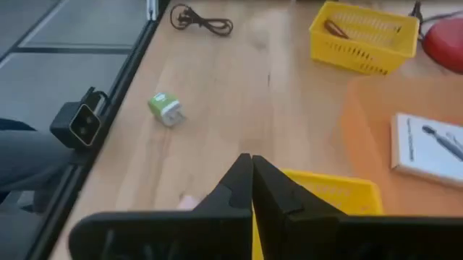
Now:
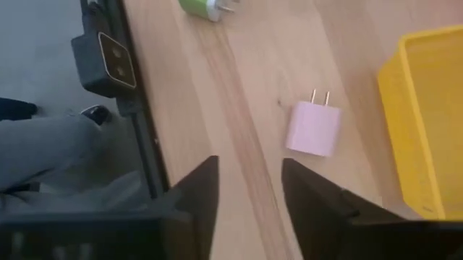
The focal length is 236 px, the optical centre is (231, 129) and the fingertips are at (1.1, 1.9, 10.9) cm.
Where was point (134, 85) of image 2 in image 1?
[88, 144]
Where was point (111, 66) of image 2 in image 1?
[76, 124]
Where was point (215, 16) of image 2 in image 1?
[168, 122]
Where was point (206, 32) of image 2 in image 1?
[159, 132]
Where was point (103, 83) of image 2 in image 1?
[63, 131]
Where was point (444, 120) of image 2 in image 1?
out of view
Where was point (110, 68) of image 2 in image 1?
[74, 125]
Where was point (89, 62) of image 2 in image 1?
[64, 115]
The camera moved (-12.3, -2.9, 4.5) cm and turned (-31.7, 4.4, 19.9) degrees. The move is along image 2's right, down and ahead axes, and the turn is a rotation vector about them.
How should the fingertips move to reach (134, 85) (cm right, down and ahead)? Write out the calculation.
In image 1: (88, 144)
Lens distortion: small
With the camera's turn undone = (88, 144) rotated by (31.7, -4.4, -19.9) degrees = (43, 65)
Parallax in x = 43 - 134 = -91 px
Pixels from centre = 43 - 231 = -188 px
Depth = (focal length * move right - pixels from centre * move ahead) / parallax = (236 * (-12.3) - (-188) * 4.5) / (-91) = (-2902.8 - (-846)) / (-91) = -2056.8 / (-91) = 22.6 cm
Right of the camera = (x - centre x) * depth / focal length = (134 - 231) * 22.6 / 236 = -9.3 cm
Down from the camera = (y - centre y) * depth / focal length = (85 - 129) * 22.6 / 236 = -4.2 cm
Offset = (right, down, depth) - fingertips = (-9.3, -4.2, 22.6) - (1.1, 1.9, 10.9) = (-10.4, -6.1, 11.7) cm
If I closed now, would that point be between the fingertips? no
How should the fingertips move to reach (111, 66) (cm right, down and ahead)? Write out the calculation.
In image 1: (76, 124)
Lens distortion: small
With the camera's turn undone = (76, 124) rotated by (31.7, -4.4, -19.9) degrees = (13, 48)
Parallax in x = 13 - 111 = -98 px
Pixels from centre = 13 - 231 = -218 px
Depth = (focal length * move right - pixels from centre * move ahead) / parallax = (236 * (-12.3) - (-218) * 4.5) / (-98) = (-2902.8 - (-981)) / (-98) = -1921.8 / (-98) = 19.6 cm
Right of the camera = (x - centre x) * depth / focal length = (111 - 231) * 19.6 / 236 = -10.0 cm
Down from the camera = (y - centre y) * depth / focal length = (66 - 129) * 19.6 / 236 = -5.2 cm
Offset = (right, down, depth) - fingertips = (-10.0, -5.2, 19.6) - (1.1, 1.9, 10.9) = (-11.1, -7.1, 8.7) cm
If I closed now, would that point be between the fingertips? no
